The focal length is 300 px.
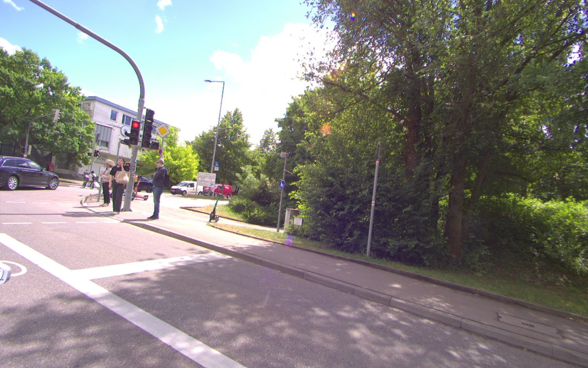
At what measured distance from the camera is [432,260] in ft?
27.0

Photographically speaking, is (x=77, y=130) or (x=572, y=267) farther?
(x=77, y=130)

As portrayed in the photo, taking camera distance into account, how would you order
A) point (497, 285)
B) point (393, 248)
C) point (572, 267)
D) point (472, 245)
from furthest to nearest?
point (472, 245) > point (572, 267) > point (393, 248) > point (497, 285)

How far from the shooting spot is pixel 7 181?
13.0 m

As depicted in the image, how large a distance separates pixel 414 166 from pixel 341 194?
2649 millimetres

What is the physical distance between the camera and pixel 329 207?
9245 mm

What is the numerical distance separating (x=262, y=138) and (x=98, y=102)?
22.4m

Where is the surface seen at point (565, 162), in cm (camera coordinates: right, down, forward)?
(870, -93, 974)

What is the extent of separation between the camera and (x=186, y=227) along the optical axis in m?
9.26

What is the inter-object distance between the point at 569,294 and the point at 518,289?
1.64 metres

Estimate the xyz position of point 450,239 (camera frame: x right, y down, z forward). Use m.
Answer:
(4.63, 1.37, 9.00)

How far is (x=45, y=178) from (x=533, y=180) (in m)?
21.2

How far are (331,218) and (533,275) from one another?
6190 millimetres

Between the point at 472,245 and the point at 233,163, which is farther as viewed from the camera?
the point at 233,163

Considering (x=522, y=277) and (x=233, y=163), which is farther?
(x=233, y=163)

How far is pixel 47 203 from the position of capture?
10.7 meters

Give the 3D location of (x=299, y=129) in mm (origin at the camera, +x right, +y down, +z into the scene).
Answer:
(354, -5004, 25023)

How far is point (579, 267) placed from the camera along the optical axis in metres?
9.07

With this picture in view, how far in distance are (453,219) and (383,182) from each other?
2.40 meters

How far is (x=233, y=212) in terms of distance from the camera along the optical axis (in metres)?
20.4

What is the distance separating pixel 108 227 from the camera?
310 inches

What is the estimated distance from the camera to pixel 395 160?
31.1 feet

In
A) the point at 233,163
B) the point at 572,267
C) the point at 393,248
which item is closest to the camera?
the point at 393,248
